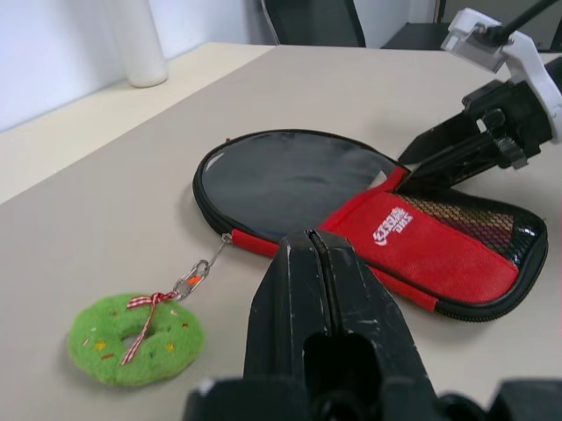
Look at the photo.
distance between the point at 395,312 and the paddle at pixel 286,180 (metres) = 0.255
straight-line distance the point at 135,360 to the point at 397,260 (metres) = 0.163
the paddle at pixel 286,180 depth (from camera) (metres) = 0.315
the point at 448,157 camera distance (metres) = 0.253
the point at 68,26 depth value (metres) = 0.558
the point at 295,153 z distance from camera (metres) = 0.352
